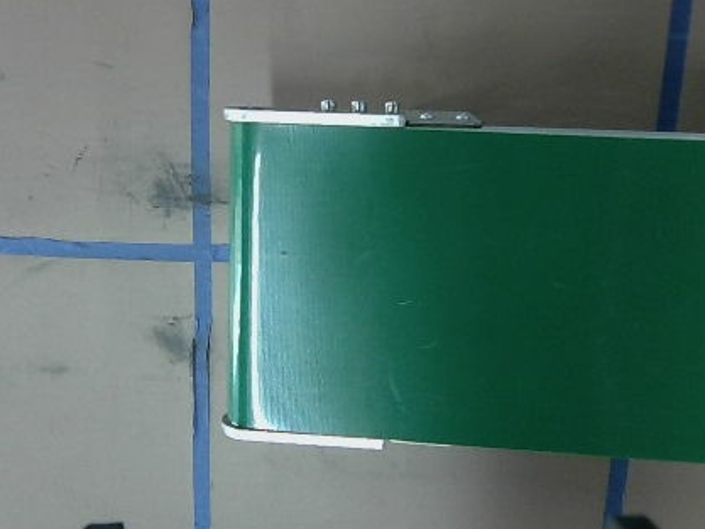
**What's the depth of the spot at pixel <453, 332> in this frame?**
About 0.368m.

**At what distance from the camera does the spot at pixel <34, 80> appear?**
About 0.420m.

**The spot at pixel <644, 419> or the spot at pixel <480, 465>: which one is nearer the camera?**
The spot at pixel <644, 419>.

